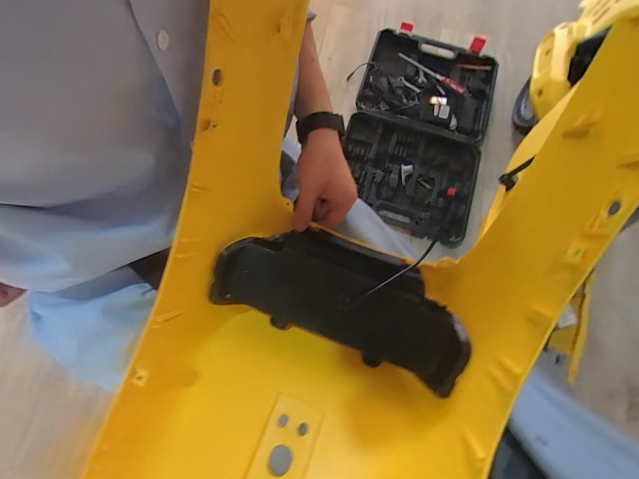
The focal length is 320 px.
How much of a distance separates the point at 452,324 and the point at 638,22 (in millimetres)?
285

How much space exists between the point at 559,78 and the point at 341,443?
2.634ft

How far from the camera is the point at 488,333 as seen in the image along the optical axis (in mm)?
311

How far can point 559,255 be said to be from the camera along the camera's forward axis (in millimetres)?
254

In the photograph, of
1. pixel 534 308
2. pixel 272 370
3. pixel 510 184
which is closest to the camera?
pixel 534 308

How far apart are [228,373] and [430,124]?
86.1 cm

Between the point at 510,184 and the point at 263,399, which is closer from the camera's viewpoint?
the point at 263,399

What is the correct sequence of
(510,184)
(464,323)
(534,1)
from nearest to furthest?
1. (464,323)
2. (510,184)
3. (534,1)

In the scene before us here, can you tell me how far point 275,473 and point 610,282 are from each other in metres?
1.060

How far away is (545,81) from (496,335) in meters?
0.689

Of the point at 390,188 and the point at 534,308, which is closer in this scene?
the point at 534,308

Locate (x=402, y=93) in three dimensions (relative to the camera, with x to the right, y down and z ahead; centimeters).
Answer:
(25.1, -44.0, 97.3)

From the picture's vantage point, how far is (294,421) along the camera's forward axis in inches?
14.51

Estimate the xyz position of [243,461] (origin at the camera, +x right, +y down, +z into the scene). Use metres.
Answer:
(-0.082, 0.239, 0.347)

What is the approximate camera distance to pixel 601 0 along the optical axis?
0.720m

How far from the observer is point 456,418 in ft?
0.995

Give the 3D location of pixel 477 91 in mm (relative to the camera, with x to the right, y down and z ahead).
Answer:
(473, -441, 961)

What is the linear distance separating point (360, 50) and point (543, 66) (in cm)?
53.0

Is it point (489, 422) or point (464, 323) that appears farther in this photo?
point (464, 323)

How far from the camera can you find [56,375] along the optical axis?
0.810 meters

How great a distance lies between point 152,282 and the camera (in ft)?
1.147

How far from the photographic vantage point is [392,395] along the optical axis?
0.376 meters

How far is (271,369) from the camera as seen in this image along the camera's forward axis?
39.1 centimetres
